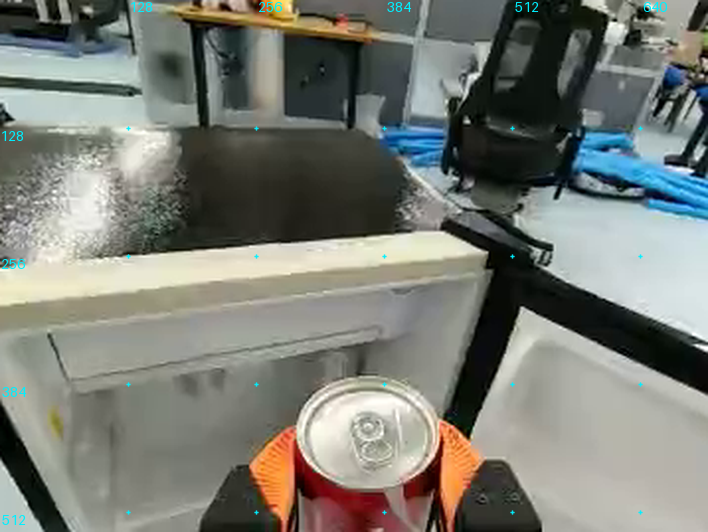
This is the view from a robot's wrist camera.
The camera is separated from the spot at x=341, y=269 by 0.4 m.
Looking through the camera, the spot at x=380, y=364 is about 0.7 m away.
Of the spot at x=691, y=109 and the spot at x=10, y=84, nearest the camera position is the spot at x=10, y=84.
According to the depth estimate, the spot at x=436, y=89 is 3.4 m from the camera.
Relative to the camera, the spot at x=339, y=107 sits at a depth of 3.3 m.
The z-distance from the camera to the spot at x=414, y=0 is 3.2 m.
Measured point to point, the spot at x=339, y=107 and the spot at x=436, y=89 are 0.7 m apart.
